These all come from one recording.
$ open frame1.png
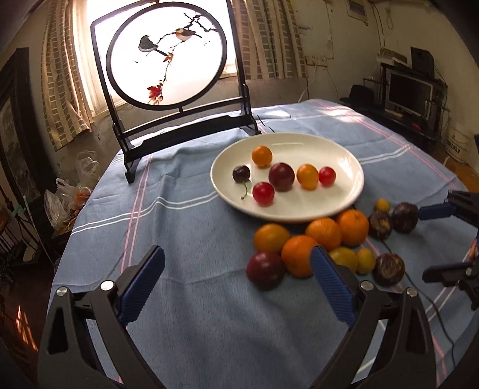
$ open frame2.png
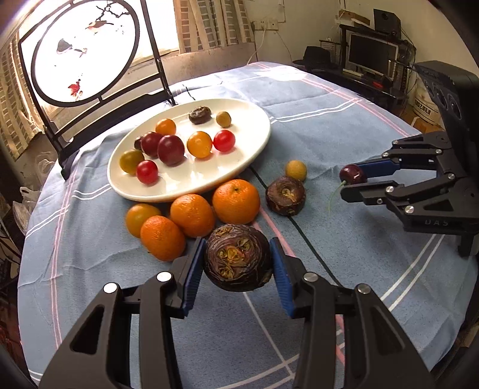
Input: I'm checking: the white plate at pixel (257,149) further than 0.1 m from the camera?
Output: yep
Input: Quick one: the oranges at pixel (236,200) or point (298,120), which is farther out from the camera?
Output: point (298,120)
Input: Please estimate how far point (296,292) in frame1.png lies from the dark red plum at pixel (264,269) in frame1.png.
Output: approx. 0.045 m
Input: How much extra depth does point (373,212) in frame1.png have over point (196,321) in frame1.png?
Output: approx. 0.050 m
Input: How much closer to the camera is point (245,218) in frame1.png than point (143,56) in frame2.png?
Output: 0.477 m
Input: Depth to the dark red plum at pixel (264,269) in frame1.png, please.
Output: approx. 0.160 m
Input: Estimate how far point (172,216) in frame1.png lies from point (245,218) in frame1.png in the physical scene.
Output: approx. 0.114 m
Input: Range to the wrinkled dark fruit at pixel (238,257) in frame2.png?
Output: approx. 0.097 m
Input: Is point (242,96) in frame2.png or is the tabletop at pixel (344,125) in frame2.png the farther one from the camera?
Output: point (242,96) in frame2.png
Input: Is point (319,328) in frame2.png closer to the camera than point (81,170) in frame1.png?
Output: yep
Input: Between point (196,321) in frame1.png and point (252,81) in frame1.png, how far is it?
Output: approx. 1.228 m
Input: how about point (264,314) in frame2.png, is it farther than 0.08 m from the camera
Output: yep
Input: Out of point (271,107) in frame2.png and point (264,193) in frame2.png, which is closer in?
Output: point (264,193) in frame2.png
